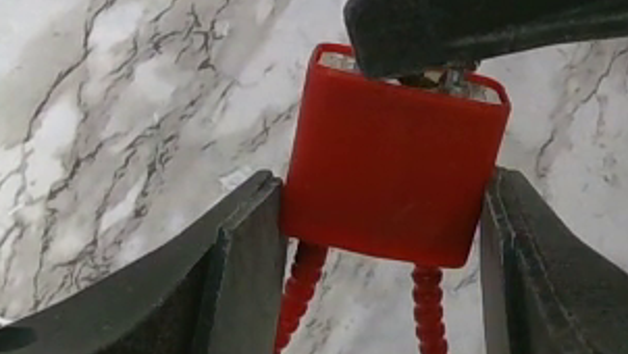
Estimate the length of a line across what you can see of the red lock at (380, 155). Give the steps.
True span ≈ 3.2 cm
Edges: (295, 138), (489, 178)
Span in the image = √((489 − 295)² + (178 − 138)²) = 198 px
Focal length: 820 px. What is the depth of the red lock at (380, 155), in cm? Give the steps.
Depth = focal length × true span / span in the image = 820 × 3.2 / 198 = 13.3 cm
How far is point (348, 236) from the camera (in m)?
0.133
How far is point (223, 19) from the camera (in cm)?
29.0
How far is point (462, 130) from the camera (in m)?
0.130
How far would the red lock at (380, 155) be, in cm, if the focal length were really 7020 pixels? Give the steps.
Depth = focal length × true span / span in the image = 7020 × 3.2 / 198 = 113.5 cm
